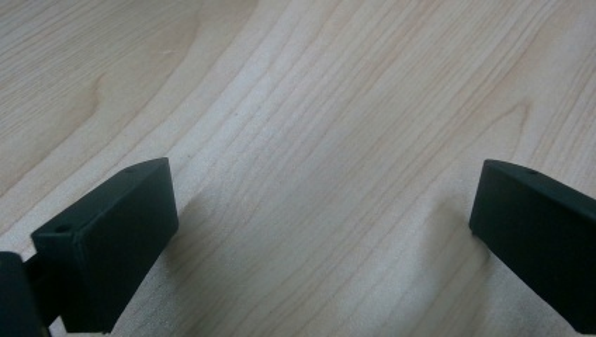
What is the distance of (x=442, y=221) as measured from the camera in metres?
0.104

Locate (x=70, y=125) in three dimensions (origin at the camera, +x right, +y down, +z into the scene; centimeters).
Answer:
(-8.8, -1.7, 11.7)

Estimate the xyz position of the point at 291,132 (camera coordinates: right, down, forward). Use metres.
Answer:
(-0.003, -0.014, 0.118)

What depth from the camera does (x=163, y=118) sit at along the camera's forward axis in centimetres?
11.9

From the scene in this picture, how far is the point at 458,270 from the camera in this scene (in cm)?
9.8

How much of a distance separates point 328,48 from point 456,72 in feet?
0.185

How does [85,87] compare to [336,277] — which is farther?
[85,87]

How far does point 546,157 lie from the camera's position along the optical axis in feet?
0.376

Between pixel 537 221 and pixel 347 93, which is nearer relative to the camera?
pixel 537 221

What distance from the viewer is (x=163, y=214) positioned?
0.079 meters

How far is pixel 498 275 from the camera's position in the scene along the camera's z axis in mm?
97

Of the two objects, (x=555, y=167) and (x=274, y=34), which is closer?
(x=555, y=167)

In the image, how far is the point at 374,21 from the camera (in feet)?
0.471

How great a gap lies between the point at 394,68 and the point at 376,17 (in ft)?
0.104

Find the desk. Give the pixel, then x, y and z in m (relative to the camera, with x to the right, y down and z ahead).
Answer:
(316, 141), at (0.007, -0.011, 0.116)

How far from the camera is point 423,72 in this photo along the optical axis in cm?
13.1
